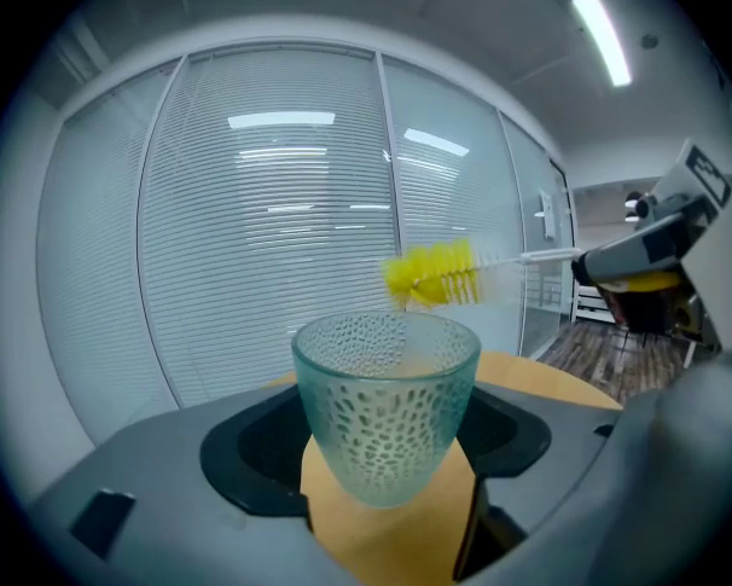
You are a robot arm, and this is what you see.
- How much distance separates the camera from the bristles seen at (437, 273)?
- about 14.9 cm
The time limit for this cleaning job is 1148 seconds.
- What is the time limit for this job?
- The time limit is 1148 seconds.
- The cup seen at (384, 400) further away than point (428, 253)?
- no
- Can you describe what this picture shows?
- A gripper holds a textured, see-through cup over a round wooden table while another robot gripper holds a yellow and white brush near it, with glass partitions and blinds behind.
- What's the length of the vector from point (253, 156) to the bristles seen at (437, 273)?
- about 77.6 cm
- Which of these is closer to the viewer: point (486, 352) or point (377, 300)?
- point (486, 352)
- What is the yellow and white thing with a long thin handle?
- It is a bottle brush.
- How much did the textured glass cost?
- Can't tell from the photo.
